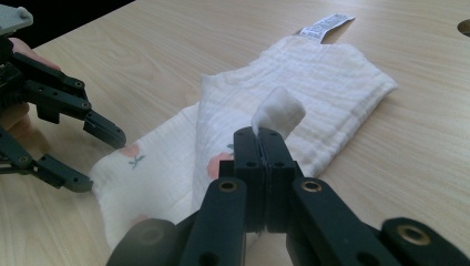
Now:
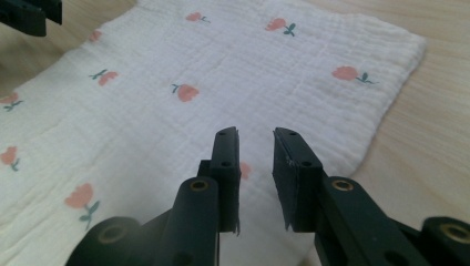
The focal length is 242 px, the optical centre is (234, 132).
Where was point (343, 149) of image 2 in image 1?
hidden
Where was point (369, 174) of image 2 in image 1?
hidden
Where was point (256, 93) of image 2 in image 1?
hidden
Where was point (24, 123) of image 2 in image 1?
hidden
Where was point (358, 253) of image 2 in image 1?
on the gripper
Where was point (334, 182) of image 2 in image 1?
on the gripper
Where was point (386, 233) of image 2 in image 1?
on the gripper
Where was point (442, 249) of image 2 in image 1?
on the gripper
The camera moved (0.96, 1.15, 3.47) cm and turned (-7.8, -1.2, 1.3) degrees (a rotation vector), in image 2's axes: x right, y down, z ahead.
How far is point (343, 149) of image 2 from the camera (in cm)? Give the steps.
Match in image 1: hidden, so can't triangulate
Depth by eye: about 13.4 cm
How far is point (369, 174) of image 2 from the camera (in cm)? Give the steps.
Match in image 1: hidden, so can't triangulate
Depth by eye: about 12.4 cm
